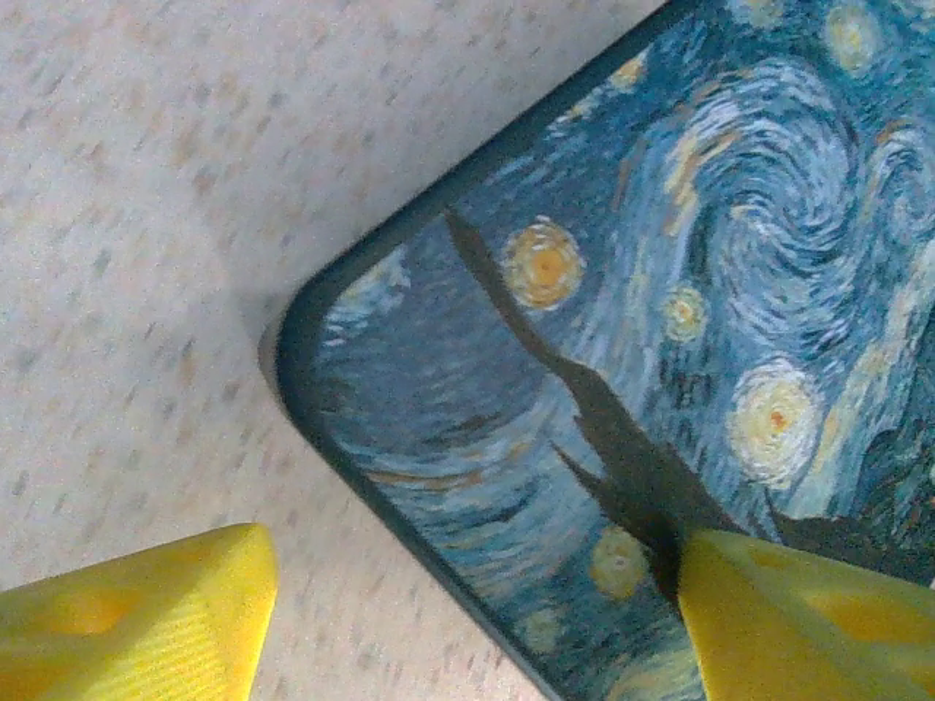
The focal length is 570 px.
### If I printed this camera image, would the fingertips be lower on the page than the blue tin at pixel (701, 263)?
Yes

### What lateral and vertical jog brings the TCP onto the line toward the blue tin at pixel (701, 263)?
Right 1.5 inches, up 1.6 inches

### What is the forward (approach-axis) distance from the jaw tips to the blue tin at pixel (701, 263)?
~1.0 inches

